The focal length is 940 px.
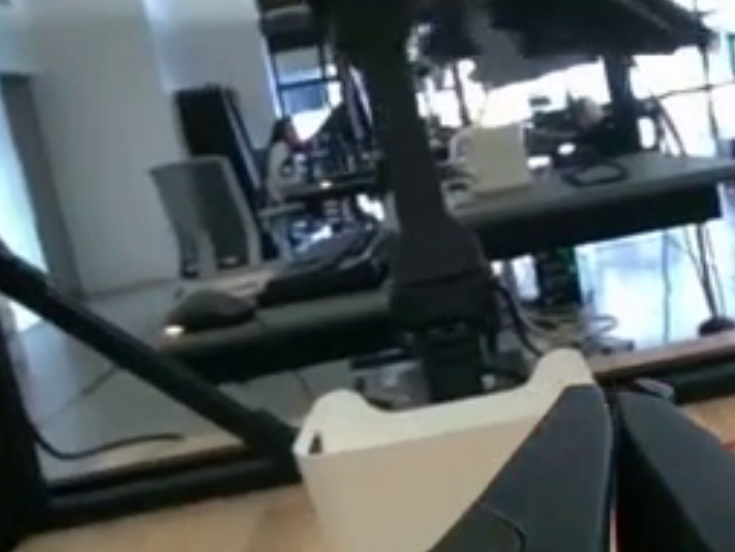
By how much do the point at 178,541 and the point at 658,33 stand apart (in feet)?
1.615

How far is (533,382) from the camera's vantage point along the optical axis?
0.674 metres

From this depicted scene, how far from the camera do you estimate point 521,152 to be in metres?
1.283

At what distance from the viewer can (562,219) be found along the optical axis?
108.5 centimetres

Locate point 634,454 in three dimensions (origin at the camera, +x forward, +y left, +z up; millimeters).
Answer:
(83, -24, -16)

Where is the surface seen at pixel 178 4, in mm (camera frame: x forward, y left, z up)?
(5595, 1041, 1553)

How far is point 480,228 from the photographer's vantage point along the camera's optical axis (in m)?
1.089

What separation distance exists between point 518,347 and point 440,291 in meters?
0.094

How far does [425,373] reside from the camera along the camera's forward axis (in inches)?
30.47

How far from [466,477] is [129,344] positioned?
0.318 metres

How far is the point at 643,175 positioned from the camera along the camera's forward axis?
1.127 metres

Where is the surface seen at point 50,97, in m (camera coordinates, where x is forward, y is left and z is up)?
(5.749, 1.770, 1.029)

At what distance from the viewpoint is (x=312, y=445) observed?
0.634m

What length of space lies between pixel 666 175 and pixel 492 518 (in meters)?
1.086

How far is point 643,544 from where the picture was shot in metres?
0.082

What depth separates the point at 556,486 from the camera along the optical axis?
0.076 m

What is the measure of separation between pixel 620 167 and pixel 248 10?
4.645 m

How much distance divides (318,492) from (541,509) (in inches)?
21.68

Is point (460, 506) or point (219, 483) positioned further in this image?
point (219, 483)
